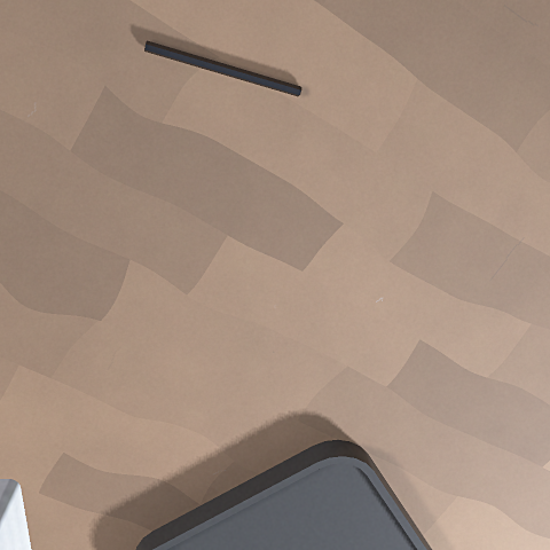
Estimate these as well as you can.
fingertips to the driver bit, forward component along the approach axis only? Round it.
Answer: 0.29 m.
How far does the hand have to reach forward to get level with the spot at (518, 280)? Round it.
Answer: 0.32 m.
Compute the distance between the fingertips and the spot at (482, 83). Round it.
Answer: 0.32 m.
